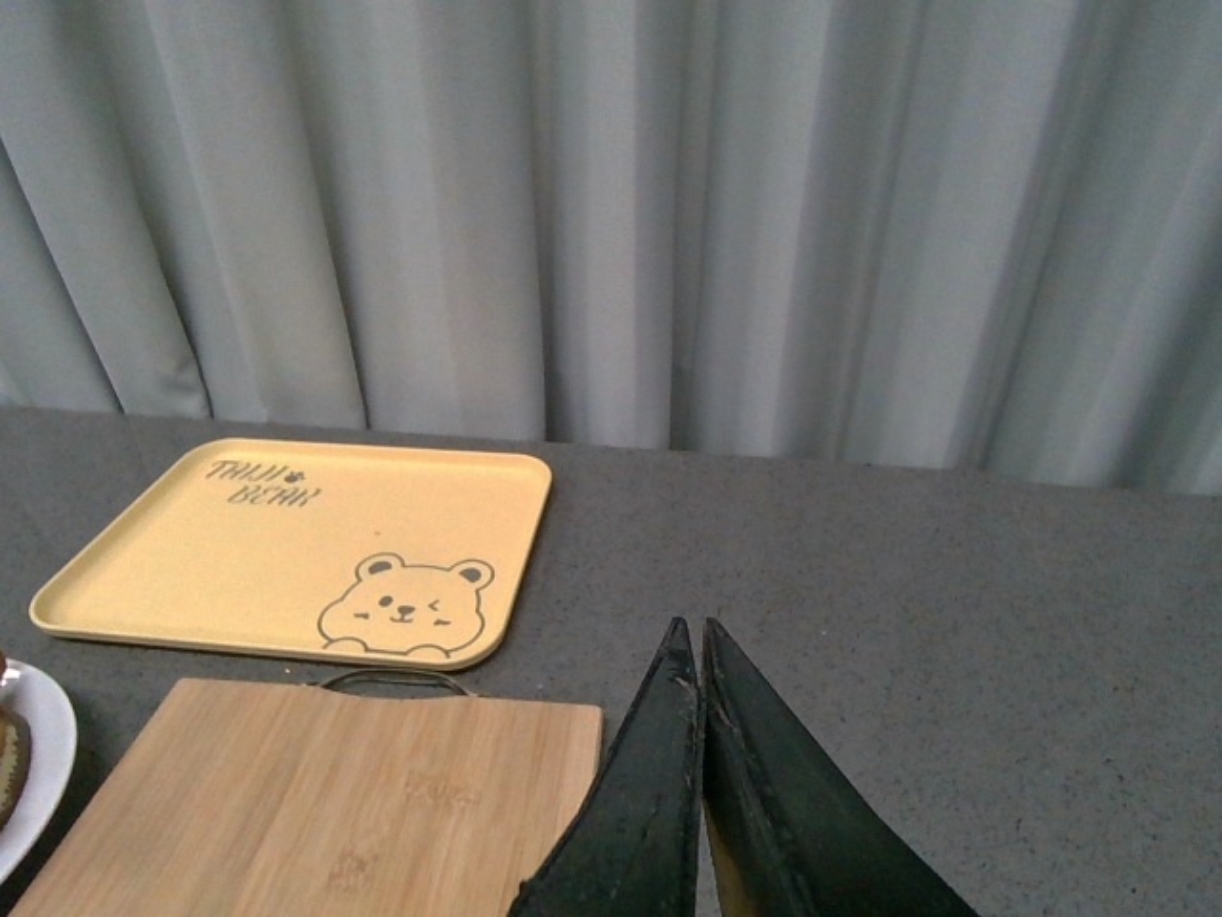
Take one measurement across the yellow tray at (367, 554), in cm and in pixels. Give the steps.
Actual span ≈ 30.6 cm
Opposite edges: (96, 537), (523, 564)
Span in pixels = √((523 - 96)² + (564 - 537)²) = 428 px
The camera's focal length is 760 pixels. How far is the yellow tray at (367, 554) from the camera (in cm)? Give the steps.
Distance = focal length · actual span / span in pixels = 760 · 30.6 / 428 = 54.3 cm
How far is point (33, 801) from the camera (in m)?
0.349
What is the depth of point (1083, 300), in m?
0.575
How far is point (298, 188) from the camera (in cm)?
55.6
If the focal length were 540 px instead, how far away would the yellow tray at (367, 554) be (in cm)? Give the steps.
Distance = focal length · actual span / span in pixels = 540 · 30.6 / 428 = 38.6 cm
